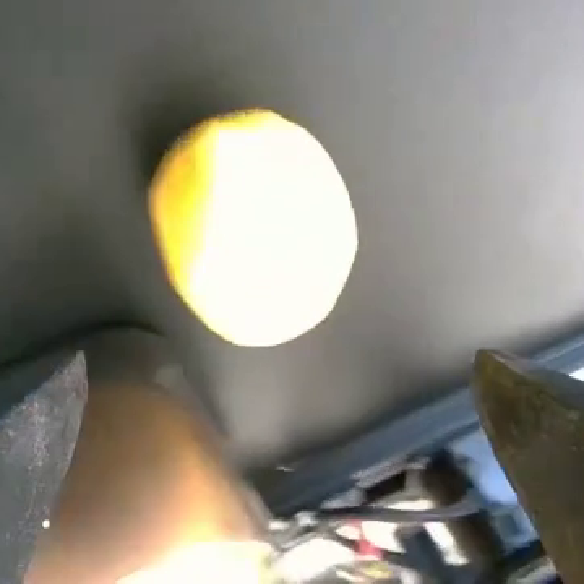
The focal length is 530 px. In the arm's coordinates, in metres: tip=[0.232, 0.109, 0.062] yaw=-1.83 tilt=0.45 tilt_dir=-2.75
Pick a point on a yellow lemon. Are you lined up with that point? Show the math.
Yellow lemon: pixel (253, 227)
Spot straight below the gripper: (243, 270)
Gap right in the picture ≈ 0.004 m
Gap up in the picture ≈ 0.010 m
Picture right, in the arm's axes = (cos(yaw), sin(yaw)) = (cos(-1.83), sin(-1.83)) = (-0.256, -0.967)
Picture up, in the arm's axes = (-sin(yaw), cos(yaw)) = (0.967, -0.256)
Move = gap right × picture right + gap up × picture up = 0.004 × (-0.256, -0.967) + 0.010 × (0.967, -0.256) = (0.009, -0.006) m
New position = tip + move = (0.232, 0.109) + (0.009, -0.006) = (0.241, 0.103) m
Length of the move = √(0.009² + (-0.006)²) = 0.011 m
Lined up (within 0.02 m)? 0.011 < 0.02, so yes
